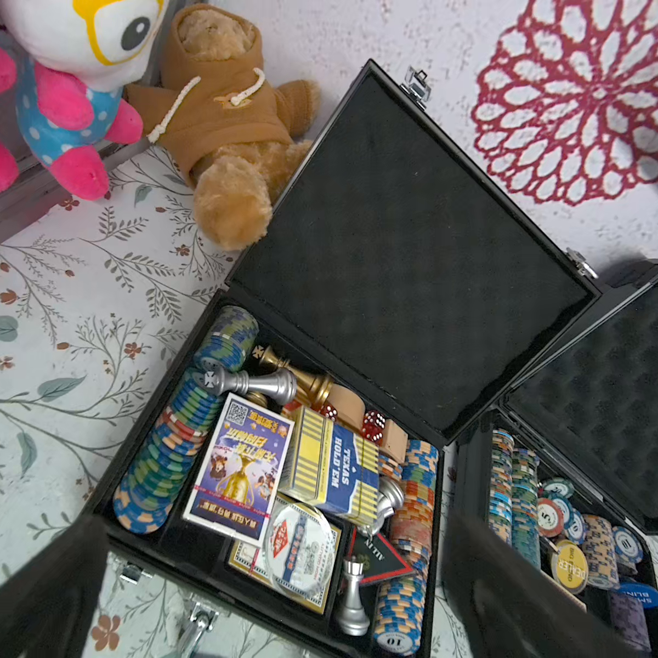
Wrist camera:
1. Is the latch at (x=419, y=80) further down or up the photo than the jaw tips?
up
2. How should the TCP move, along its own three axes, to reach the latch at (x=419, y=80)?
right: 13.2 centimetres, up: 12.7 centimetres, forward: 36.3 centimetres
